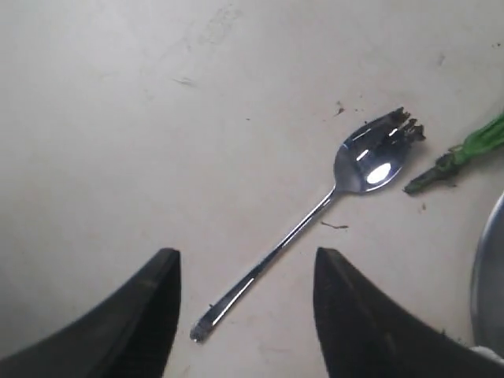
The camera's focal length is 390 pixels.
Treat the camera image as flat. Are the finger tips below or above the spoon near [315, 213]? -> below
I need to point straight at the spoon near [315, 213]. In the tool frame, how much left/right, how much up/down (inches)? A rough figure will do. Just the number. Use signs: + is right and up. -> (+2, -2)
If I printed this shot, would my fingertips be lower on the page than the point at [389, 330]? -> no
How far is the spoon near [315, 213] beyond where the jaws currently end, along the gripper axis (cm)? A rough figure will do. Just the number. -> 14
